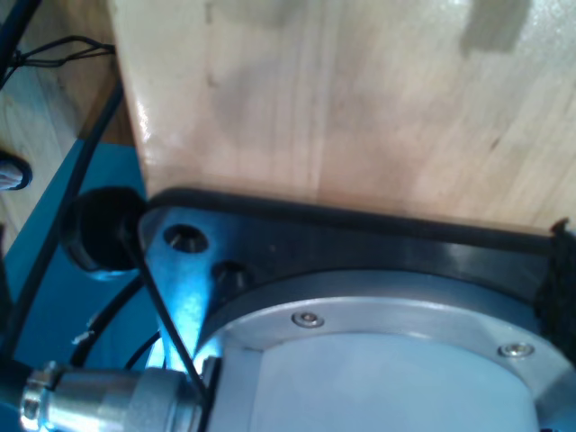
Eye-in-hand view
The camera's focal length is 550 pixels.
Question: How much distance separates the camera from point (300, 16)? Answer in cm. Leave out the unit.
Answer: 10.5

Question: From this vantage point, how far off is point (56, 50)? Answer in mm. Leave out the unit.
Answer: 1002

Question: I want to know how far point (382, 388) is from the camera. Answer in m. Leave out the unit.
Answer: 0.130

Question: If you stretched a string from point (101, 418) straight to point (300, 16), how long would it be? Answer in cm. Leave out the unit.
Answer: 11.5

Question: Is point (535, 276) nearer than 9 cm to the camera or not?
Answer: No

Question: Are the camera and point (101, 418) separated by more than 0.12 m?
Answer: Yes

